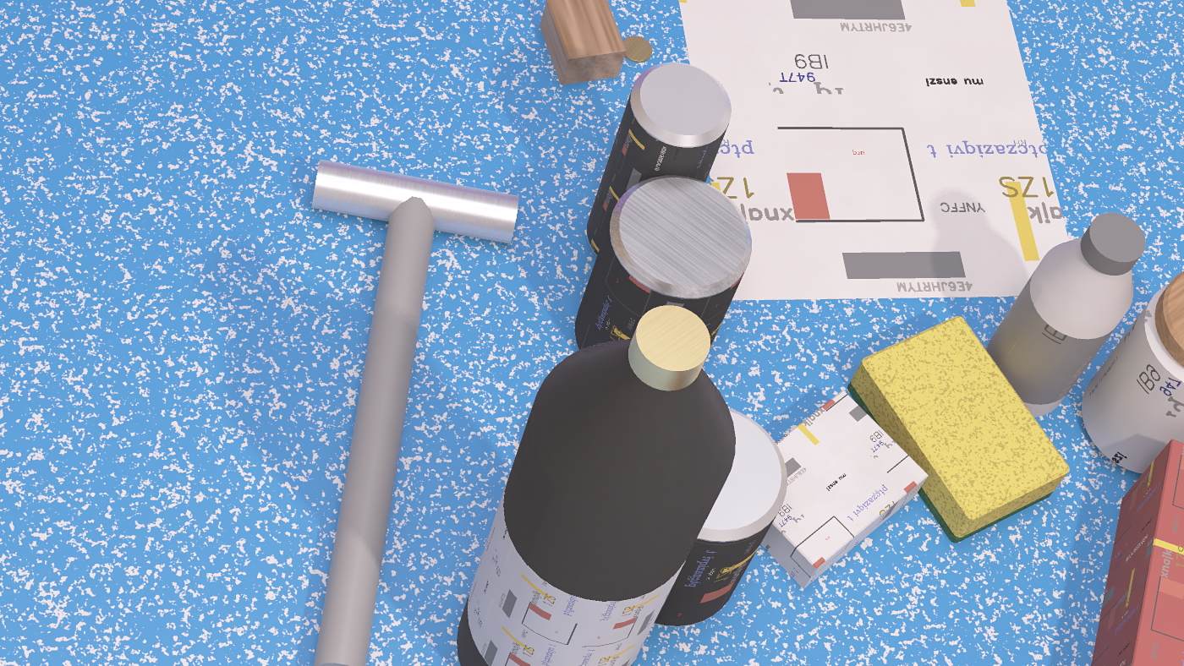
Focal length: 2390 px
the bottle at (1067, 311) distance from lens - 1.24 m
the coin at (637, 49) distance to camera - 1.41 m
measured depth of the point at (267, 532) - 1.21 m
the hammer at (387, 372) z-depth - 1.24 m
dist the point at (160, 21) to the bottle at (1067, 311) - 0.53 m
